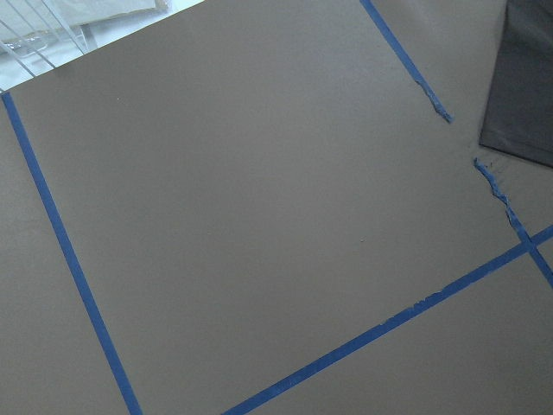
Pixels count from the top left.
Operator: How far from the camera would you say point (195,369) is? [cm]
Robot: 37.2 centimeters
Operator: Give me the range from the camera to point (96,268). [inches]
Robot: 15.5 inches
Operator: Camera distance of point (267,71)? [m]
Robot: 0.438 meters
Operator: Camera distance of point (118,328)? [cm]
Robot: 38.0 centimeters
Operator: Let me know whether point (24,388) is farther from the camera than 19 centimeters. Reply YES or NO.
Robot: YES
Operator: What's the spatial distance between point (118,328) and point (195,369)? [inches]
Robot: 3.3 inches
